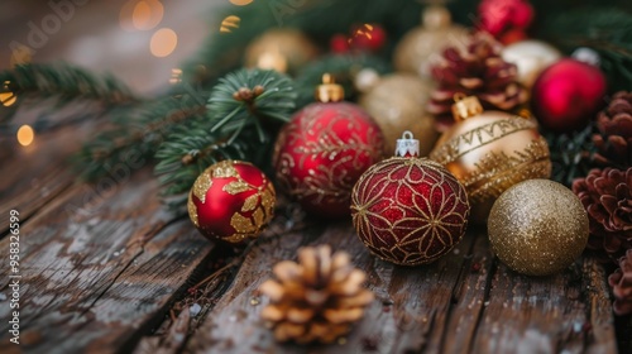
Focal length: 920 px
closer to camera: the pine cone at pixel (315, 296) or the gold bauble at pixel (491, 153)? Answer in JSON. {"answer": "pine cone"}
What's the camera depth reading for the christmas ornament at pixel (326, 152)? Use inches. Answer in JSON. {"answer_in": 21.8}
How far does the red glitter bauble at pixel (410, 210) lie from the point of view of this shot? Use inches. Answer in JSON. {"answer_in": 19.4}
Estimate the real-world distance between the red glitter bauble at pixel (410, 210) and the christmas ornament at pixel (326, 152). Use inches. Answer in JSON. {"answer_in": 3.2}
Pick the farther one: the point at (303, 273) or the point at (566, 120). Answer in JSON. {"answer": "point at (566, 120)"}
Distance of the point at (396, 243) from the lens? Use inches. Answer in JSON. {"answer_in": 19.6}
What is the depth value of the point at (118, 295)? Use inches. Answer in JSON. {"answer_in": 19.8}
